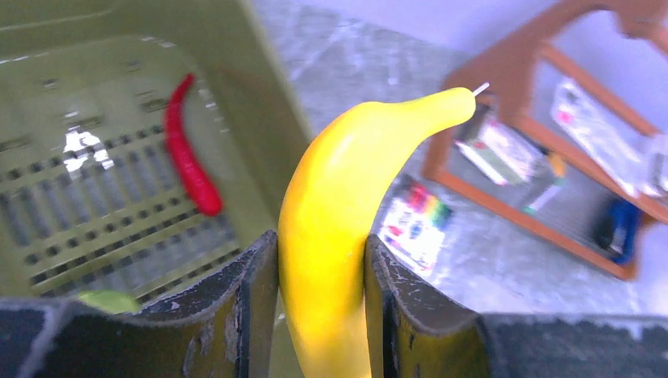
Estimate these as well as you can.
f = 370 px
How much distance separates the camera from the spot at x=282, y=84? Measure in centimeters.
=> 29.9
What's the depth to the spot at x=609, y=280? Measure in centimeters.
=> 69.4
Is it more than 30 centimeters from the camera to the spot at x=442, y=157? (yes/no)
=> yes
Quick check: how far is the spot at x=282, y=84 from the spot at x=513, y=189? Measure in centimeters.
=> 48.7
